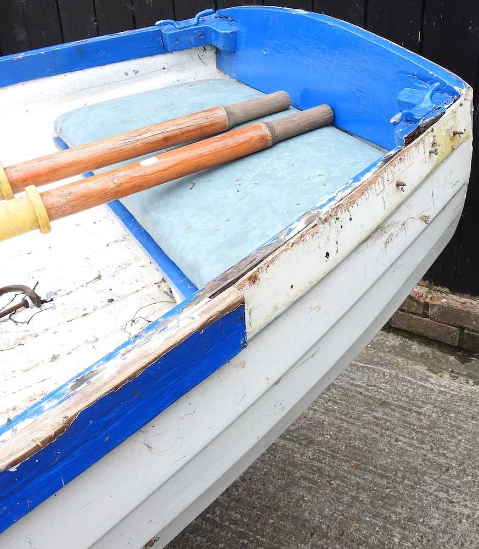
Prompt: What distance is there between the oar shaft @ (179, 162) and the wooden oar @ (142, 142), in feet?
Response: 0.4 feet

Prompt: When you look at this picture and think about how far things are from the camera, which would you say is nearer, the red brick @ (425, 328) or the spot at (246, 24)?
Response: The spot at (246, 24) is nearer the lens.

Prompt: Quick check: how far is the spot at (246, 24) from the spot at (426, 343), in feet?
Response: About 3.3 feet.

Prompt: Let me know the depth of the oar shaft @ (179, 162). (Unit: feet)
Response: 5.4 feet from the camera.

Prompt: Kindly provide the distance between the red brick @ (425, 328) and the spot at (401, 79). (Unit: feet)
Response: It's about 3.1 feet.

Prompt: Is the spot at (401, 79) set back farther from the camera than the spot at (175, 29)? True or false?
Response: False

